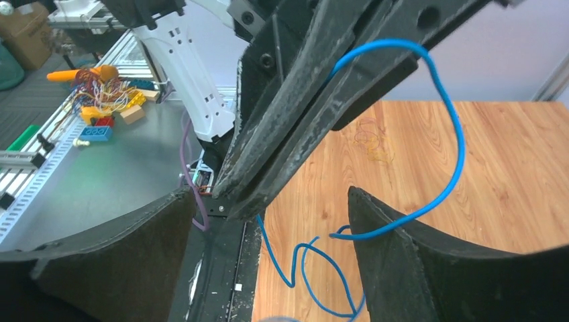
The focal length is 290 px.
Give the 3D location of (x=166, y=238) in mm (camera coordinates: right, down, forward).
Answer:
(-45, 31, 113)

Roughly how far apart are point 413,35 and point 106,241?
0.107m

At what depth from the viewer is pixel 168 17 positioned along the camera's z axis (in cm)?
38.7

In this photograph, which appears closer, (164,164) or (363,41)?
(363,41)

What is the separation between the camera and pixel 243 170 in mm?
74

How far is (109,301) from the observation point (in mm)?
76

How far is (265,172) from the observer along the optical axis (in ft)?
0.252

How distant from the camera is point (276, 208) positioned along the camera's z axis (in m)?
0.570

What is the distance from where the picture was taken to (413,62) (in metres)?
0.118

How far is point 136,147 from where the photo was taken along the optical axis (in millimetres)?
694

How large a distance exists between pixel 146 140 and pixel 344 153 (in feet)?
1.573

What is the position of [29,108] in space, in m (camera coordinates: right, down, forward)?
(-1.881, -0.380, 2.124)

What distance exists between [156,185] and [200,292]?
25.6 cm

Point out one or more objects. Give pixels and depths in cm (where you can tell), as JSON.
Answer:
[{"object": "blue cable", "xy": [459, 136]}, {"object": "wooden table", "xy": [509, 154], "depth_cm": 61.8}]

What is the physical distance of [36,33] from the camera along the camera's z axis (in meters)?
2.438

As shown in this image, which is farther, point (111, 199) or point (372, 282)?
point (111, 199)

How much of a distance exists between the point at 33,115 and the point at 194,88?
7.656ft

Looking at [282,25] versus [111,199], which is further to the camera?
[111,199]
